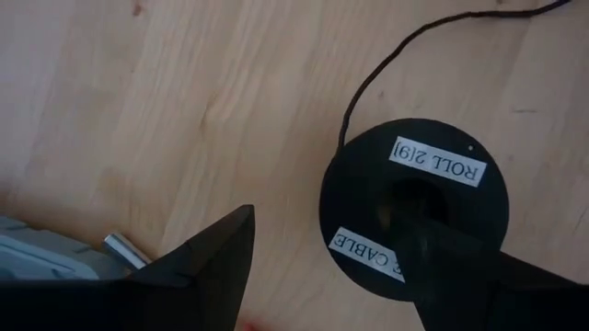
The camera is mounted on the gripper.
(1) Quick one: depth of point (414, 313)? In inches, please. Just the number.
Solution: 5.6
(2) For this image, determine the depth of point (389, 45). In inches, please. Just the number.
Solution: 5.5
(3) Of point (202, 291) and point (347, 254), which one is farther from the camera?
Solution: point (347, 254)
